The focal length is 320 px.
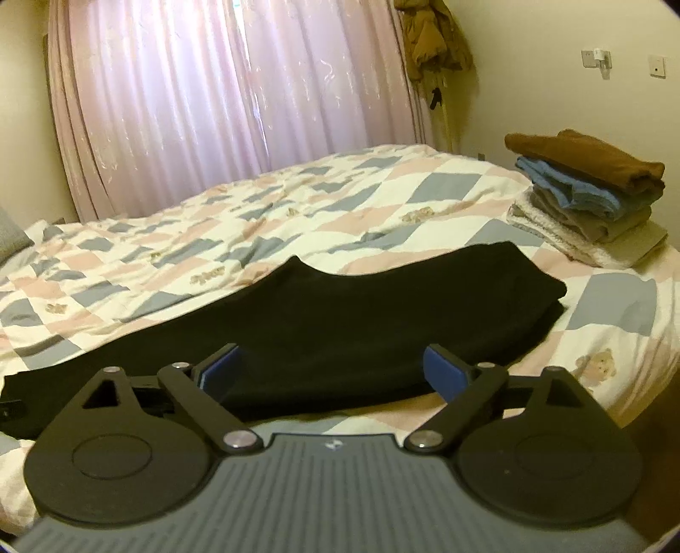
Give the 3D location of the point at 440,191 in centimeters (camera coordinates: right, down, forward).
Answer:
(26.2, -19.9, 73.6)

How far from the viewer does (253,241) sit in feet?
2.451

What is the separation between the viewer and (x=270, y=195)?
3.550ft

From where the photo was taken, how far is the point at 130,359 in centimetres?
37.6

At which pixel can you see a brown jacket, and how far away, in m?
[433, 38], 1.476 m

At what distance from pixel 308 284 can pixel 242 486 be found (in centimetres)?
39.4

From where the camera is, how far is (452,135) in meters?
2.142

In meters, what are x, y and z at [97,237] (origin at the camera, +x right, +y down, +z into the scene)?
(-0.979, -0.143, 1.038)

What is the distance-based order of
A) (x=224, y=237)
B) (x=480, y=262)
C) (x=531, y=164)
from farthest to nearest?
(x=224, y=237), (x=531, y=164), (x=480, y=262)

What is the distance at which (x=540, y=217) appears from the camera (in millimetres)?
494

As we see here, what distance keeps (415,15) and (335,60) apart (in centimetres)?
62.1

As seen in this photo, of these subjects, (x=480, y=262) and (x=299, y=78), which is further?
(x=299, y=78)

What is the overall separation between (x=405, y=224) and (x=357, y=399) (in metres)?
0.475

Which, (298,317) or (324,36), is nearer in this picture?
(298,317)

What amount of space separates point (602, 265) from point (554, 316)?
17.9 centimetres

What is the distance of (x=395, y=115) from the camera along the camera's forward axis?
2016mm

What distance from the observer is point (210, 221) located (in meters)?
0.931

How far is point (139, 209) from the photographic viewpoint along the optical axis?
6.200 feet
